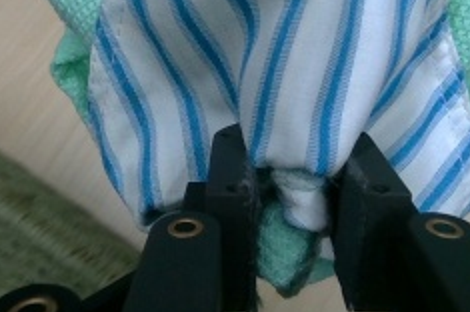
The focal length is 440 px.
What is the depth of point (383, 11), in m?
0.08
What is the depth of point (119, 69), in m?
0.10
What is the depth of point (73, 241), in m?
0.19
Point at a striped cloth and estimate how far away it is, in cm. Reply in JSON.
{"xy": [275, 29], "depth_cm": 8.2}
